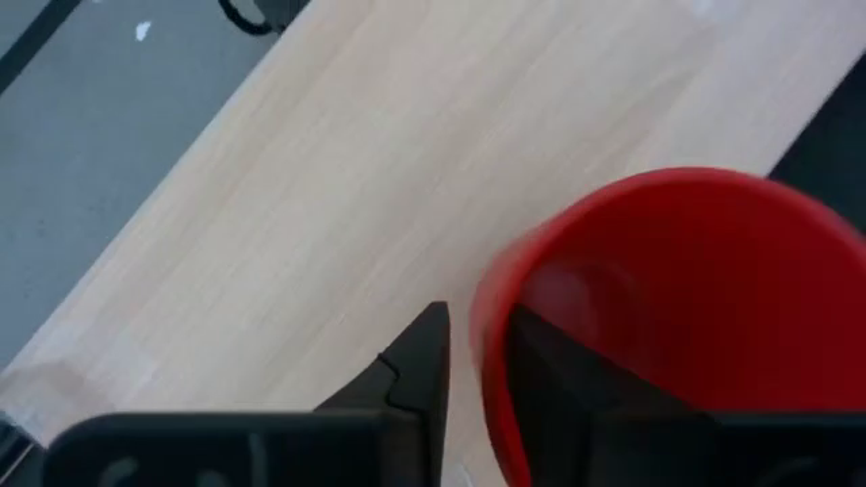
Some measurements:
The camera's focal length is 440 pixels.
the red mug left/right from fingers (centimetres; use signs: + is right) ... 7.4
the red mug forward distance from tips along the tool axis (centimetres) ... 2.9
